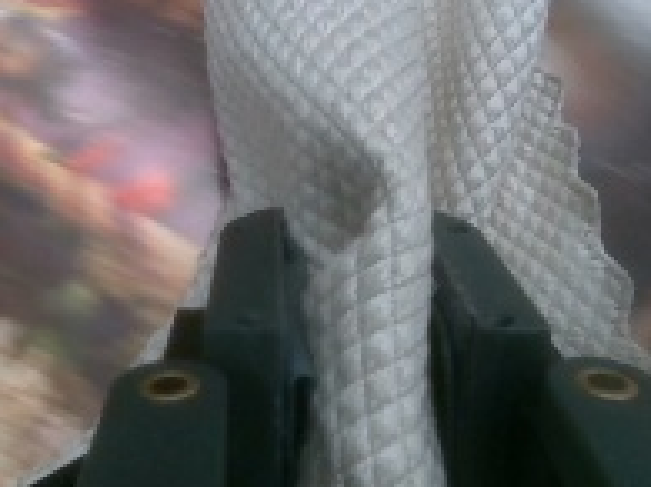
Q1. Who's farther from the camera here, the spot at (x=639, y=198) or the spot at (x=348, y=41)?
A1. the spot at (x=639, y=198)

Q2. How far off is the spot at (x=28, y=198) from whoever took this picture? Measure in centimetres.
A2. approximately 11.8 cm

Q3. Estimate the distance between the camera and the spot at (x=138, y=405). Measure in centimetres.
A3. approximately 6.3 cm

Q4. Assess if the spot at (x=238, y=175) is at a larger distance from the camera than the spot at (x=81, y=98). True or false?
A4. false

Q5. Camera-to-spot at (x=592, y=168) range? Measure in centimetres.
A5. approximately 13.1 cm

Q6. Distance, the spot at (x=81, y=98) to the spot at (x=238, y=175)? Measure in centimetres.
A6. approximately 4.6 cm

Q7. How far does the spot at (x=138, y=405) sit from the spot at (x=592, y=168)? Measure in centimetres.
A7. approximately 9.7 cm

